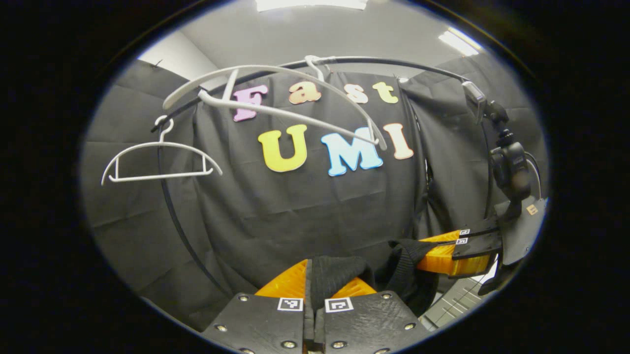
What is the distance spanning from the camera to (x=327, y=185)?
80.4cm

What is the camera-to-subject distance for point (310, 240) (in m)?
0.755

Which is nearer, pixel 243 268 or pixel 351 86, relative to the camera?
pixel 243 268

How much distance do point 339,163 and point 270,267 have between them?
77.4 centimetres

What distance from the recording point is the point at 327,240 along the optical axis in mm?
754

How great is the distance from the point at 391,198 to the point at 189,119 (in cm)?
150.2

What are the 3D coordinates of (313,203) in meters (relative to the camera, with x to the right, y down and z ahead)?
(-0.007, 0.144, 0.790)

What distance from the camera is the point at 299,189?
2.634 ft

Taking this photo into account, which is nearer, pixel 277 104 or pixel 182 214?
pixel 182 214

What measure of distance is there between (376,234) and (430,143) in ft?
2.500

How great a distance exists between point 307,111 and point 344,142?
38.4cm

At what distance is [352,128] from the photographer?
3.151 feet

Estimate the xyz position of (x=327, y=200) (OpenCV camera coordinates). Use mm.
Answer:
(63, 127, 792)

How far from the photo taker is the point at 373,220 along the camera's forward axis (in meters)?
0.777

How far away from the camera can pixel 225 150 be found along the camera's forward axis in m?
0.880

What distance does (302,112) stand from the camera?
987 millimetres

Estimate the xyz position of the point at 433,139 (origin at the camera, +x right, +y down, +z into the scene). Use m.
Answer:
(0.809, -0.301, 0.811)

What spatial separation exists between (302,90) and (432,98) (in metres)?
1.041

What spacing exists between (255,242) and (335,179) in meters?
0.586

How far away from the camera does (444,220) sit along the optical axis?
728 millimetres
